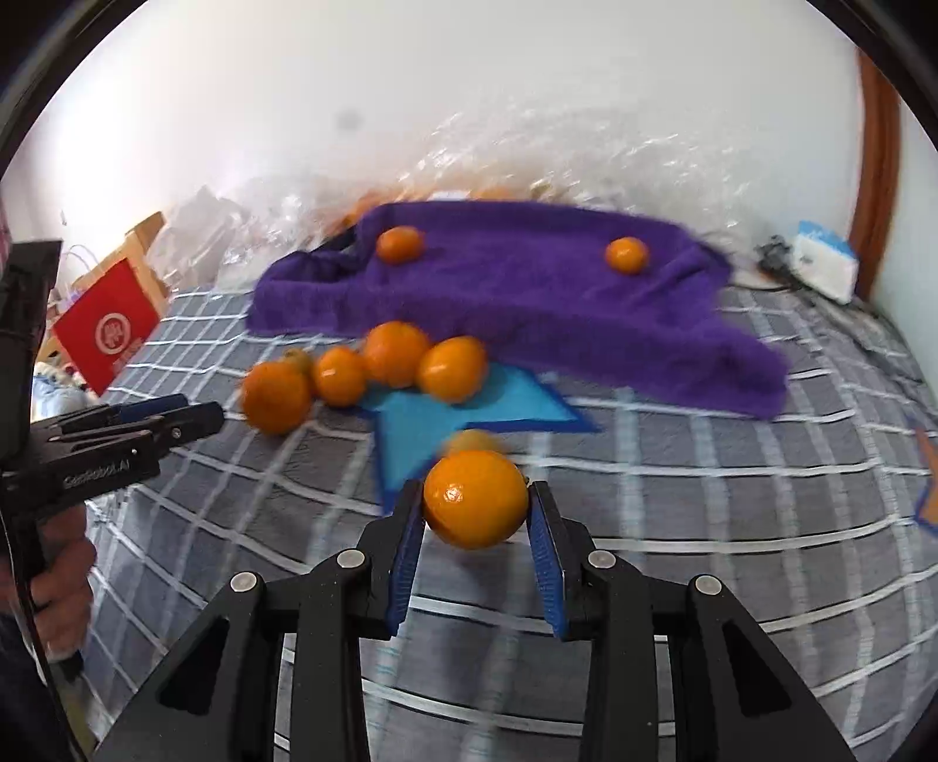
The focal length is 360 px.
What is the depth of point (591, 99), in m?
0.331
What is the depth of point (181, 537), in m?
0.134
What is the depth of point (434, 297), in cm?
20.0
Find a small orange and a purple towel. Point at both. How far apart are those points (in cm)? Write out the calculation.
Small orange: at (396, 347), depth ≈ 18.9 cm
Purple towel: at (522, 279), depth ≈ 26.7 cm
Gap in the image plane ≈ 10.2 cm
Depth gap = 26.7 - 18.9 = 7.8 cm
Distance = √(gap in the image plane² + depth gap²) = √(10.2² + 7.8²) = 12.8 cm
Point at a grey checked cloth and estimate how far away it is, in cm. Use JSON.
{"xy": [656, 469], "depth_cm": 15.0}
